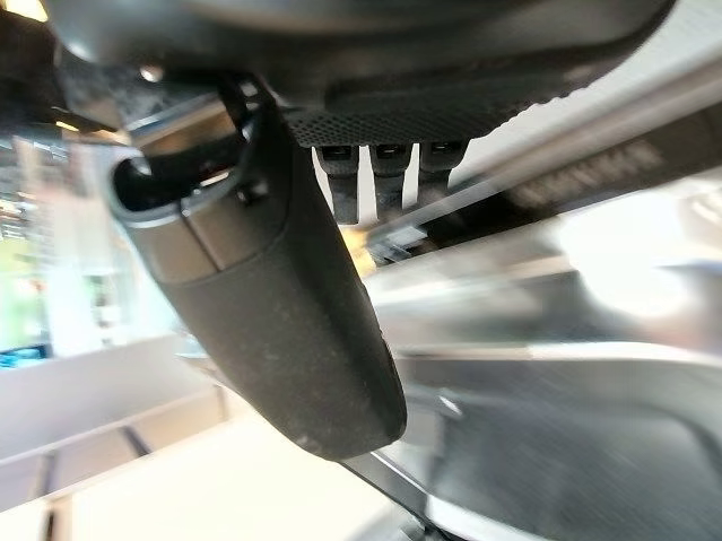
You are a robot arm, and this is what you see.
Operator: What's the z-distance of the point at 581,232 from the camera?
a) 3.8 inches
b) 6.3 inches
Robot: b)
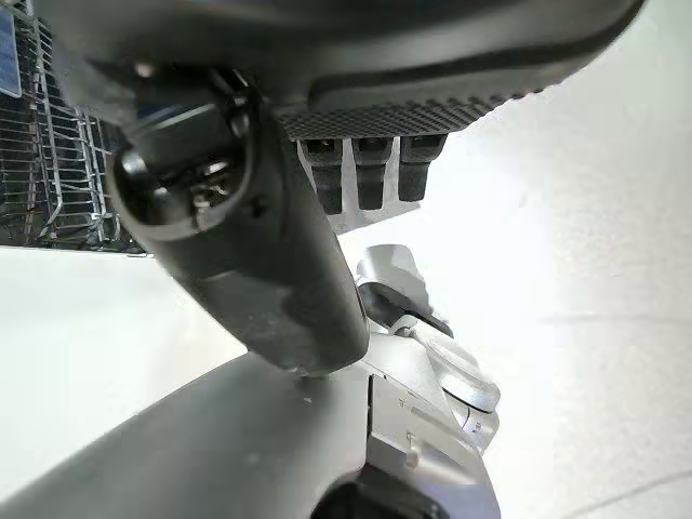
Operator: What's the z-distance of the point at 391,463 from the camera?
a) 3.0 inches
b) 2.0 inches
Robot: a)
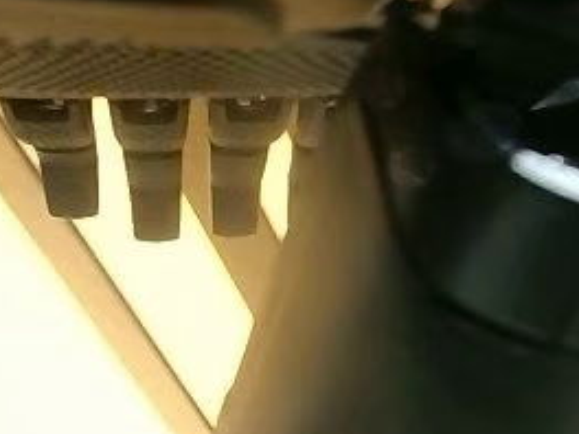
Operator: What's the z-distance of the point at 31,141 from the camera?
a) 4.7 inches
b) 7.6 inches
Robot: a)
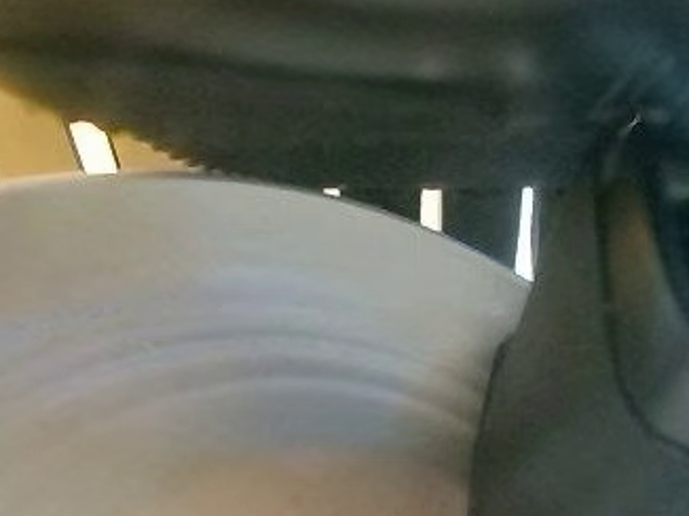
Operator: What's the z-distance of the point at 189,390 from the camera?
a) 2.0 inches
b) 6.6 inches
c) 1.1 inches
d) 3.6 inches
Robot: d)
